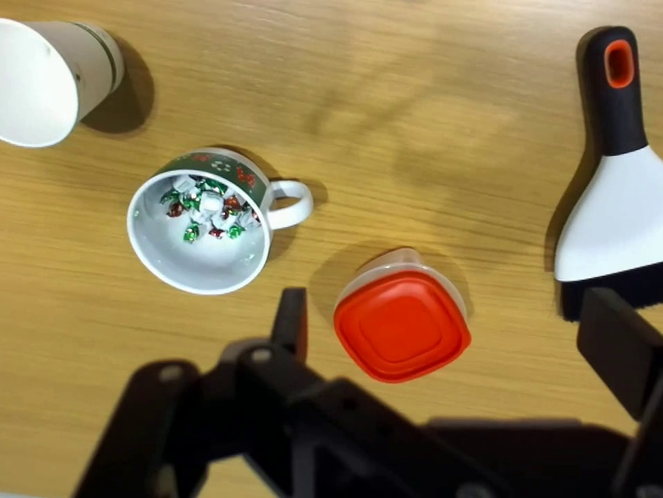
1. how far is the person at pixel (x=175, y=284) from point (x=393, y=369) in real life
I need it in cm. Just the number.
Person not found
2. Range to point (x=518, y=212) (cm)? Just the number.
49.3
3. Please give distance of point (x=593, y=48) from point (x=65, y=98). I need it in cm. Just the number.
40.7
